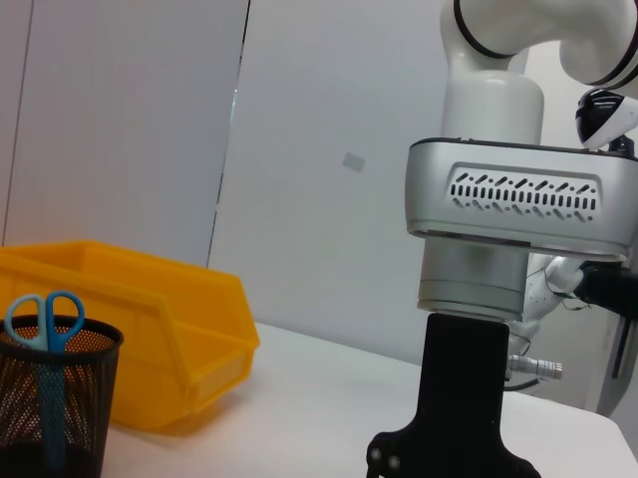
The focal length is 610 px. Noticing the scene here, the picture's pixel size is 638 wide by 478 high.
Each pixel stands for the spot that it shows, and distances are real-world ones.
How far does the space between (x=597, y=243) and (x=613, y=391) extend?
6.052ft

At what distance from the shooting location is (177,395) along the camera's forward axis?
0.48 m

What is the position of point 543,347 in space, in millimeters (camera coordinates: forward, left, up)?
(2549, -962, -440)

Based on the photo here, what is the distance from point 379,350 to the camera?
86.8 centimetres

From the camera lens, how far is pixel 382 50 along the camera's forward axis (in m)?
0.85

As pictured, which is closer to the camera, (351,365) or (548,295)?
(351,365)

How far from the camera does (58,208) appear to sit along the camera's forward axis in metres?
0.61

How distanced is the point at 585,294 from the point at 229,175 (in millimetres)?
1440

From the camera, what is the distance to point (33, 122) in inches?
21.71

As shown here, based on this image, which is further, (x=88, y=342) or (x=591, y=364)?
(x=591, y=364)

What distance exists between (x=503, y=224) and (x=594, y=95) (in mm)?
1912

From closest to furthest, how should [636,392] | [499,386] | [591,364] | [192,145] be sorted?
[499,386] → [192,145] → [636,392] → [591,364]

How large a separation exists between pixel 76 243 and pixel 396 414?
37.7 centimetres

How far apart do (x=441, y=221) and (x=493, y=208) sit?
0.03 meters

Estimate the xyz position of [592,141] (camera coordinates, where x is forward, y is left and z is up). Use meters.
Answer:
(1.991, -0.909, 0.325)

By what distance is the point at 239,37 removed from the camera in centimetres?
89.3

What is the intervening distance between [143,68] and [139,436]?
1.337 feet

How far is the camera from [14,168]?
54.2cm

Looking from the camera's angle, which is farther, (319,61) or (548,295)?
(548,295)

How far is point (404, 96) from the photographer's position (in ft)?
2.77

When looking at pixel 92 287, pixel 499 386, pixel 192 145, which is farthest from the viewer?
pixel 192 145

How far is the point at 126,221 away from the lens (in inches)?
28.37

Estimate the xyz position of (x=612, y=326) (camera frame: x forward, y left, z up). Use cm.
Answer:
(193.9, -94.7, -26.8)
